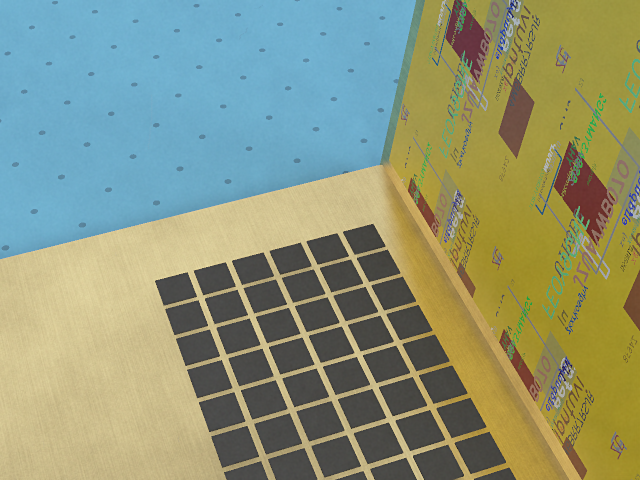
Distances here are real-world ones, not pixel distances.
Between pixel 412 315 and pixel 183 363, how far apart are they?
10.7 cm

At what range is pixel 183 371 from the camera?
537 millimetres

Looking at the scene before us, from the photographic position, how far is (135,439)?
0.51m

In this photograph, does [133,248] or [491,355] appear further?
[133,248]

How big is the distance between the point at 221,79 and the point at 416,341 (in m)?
0.23

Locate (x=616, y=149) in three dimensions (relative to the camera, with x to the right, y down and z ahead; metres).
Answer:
(0.106, -0.032, 0.433)

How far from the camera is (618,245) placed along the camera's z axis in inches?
17.32

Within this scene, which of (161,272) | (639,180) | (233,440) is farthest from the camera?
(161,272)

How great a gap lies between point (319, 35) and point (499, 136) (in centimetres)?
24.7

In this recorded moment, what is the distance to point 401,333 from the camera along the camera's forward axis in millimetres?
550

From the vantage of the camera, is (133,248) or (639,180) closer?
(639,180)

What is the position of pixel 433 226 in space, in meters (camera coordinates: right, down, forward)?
(0.054, -0.006, 0.583)

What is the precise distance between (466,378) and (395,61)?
0.25 metres

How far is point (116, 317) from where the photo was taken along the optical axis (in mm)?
559

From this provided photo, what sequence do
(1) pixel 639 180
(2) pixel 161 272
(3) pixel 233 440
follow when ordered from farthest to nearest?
(2) pixel 161 272
(3) pixel 233 440
(1) pixel 639 180

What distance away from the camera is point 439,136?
1.850 feet

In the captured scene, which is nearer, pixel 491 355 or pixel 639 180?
pixel 639 180

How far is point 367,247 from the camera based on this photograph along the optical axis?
589 millimetres

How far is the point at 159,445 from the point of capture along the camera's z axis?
0.51m

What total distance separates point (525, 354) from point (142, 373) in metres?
0.17

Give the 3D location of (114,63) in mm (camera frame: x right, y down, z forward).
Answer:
(-121, -104, 714)

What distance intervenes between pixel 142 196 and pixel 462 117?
185 mm

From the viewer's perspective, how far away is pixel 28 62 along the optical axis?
2.347ft
